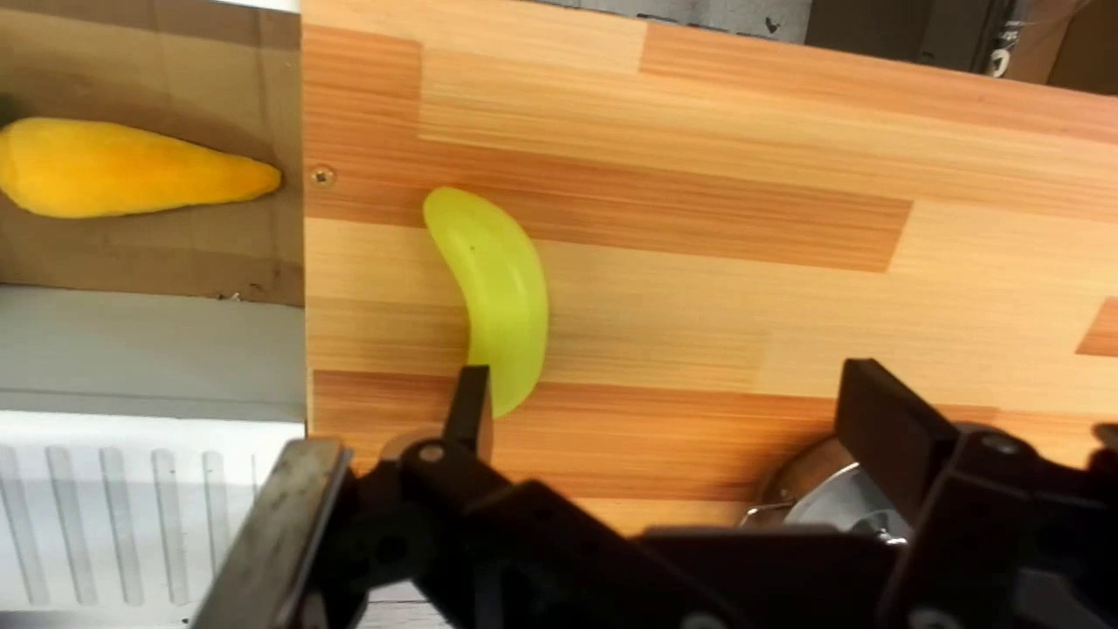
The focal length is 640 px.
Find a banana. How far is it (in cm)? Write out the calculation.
Position in the image: (510, 301)
Endpoints: (468, 192), (528, 396)
Apparent size = sqrt((528 - 468)^2 + (396 - 192)^2) = 213 px
Actual size: about 7.7 cm
Depth = focal length * actual size / apparent size = 640 * 7.7 / 213 = 23.1 cm
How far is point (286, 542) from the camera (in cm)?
9.1
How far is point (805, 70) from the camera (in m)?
0.22
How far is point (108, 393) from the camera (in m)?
0.24
